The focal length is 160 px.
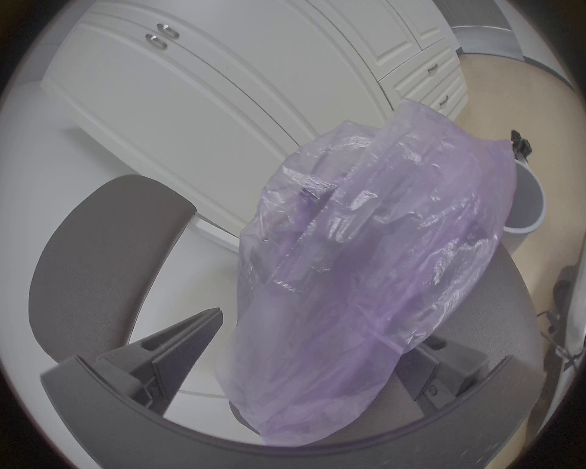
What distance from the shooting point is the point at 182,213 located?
287mm

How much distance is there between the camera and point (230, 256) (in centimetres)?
76.8

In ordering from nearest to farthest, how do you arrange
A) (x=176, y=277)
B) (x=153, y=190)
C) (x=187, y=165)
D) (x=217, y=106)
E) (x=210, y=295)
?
1. (x=153, y=190)
2. (x=217, y=106)
3. (x=187, y=165)
4. (x=176, y=277)
5. (x=210, y=295)

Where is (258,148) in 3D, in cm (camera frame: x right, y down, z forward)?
(-10.7, -26.7, 45.1)

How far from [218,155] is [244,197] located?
164 millimetres

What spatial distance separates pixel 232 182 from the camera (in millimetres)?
486

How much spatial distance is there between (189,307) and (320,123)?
75.2cm

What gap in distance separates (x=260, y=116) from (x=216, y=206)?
0.33 m

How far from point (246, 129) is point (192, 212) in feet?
0.96

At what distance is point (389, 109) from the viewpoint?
0.46 meters

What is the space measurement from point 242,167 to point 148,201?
30.0 cm

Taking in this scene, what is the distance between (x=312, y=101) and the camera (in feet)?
1.33

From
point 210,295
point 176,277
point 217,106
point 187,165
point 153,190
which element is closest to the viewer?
point 153,190

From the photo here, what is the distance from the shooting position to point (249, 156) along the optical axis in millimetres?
456

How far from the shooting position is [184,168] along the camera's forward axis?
0.42m

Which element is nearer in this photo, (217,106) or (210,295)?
(217,106)

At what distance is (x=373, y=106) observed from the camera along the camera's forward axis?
17.52 inches

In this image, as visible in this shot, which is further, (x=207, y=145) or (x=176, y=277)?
(x=176, y=277)

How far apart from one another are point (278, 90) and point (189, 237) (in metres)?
0.67

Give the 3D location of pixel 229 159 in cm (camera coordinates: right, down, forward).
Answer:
(-19.8, -23.3, 44.4)

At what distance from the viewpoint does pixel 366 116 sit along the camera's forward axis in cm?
46.4

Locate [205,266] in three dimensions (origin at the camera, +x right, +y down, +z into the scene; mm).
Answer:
(-378, 139, 624)

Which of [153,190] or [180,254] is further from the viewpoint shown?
[180,254]
